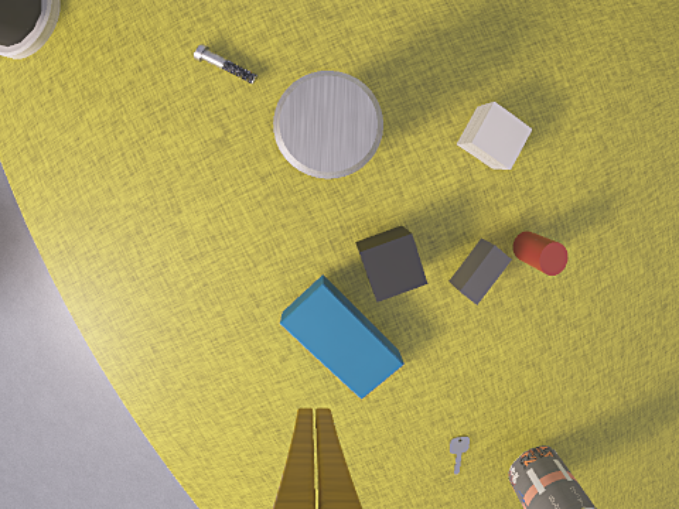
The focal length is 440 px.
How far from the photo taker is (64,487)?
1.349 m

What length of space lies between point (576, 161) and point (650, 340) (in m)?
0.242

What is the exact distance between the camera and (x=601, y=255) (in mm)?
405

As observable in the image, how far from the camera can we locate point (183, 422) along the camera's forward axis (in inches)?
16.68

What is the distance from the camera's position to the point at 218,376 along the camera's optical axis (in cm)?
41.3

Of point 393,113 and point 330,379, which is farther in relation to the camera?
point 330,379

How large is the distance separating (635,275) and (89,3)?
0.632 meters

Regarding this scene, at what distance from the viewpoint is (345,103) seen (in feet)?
0.815

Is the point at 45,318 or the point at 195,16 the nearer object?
the point at 195,16

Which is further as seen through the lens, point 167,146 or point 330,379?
point 330,379

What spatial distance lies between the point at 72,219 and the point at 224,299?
0.172 m

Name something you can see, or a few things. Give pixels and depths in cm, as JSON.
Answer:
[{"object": "key", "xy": [457, 448], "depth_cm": 44.1}, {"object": "can", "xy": [328, 125], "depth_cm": 25.1}, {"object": "cylinder", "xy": [541, 252], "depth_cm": 34.3}, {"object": "cube", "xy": [392, 263], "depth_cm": 35.1}, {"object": "block", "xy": [480, 270], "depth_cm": 36.6}, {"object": "bolt", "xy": [224, 64], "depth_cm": 34.1}]

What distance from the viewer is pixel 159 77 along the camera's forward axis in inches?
13.79

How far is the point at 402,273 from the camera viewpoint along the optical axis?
35.3cm

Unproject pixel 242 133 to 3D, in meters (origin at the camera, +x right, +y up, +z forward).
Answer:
(-0.083, 0.105, 0.366)

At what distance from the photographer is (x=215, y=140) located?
36.6cm

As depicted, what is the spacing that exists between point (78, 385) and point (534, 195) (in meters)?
1.451

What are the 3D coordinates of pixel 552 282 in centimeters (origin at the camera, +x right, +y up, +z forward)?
(21.5, -2.7, 40.8)
